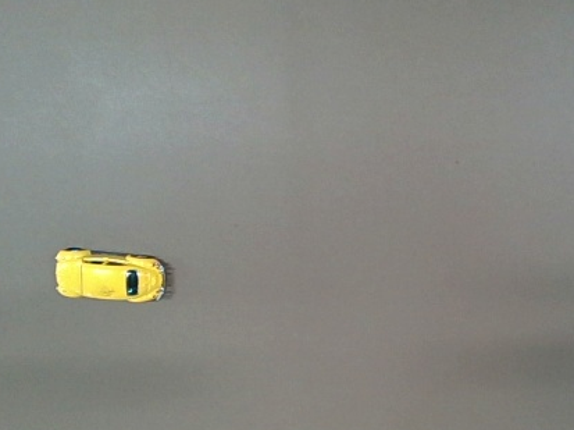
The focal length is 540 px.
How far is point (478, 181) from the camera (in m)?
0.523
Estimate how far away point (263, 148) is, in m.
0.522
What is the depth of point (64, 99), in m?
0.518
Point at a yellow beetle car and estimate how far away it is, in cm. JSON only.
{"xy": [102, 274], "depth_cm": 51.8}
